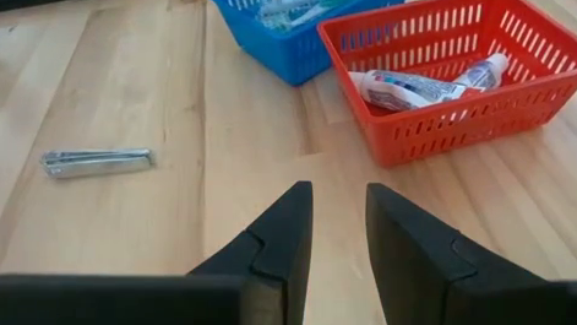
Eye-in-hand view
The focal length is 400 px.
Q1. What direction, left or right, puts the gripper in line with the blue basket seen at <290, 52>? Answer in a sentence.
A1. The blue basket seen at <290, 52> is positioned to the gripper's left.

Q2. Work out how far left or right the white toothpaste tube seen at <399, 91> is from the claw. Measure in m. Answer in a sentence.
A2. Compared with the fingertips, the white toothpaste tube seen at <399, 91> sits off to the side by 0.05 meters right.

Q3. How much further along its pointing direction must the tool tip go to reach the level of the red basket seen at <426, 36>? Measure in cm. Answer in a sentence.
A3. The remaining forward travel before the fingers are even with the red basket seen at <426, 36> is 22 centimeters.

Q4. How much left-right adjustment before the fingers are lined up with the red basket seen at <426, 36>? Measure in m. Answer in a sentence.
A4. To be in line with the red basket seen at <426, 36>, the fingertips should slide 0.08 meters right.

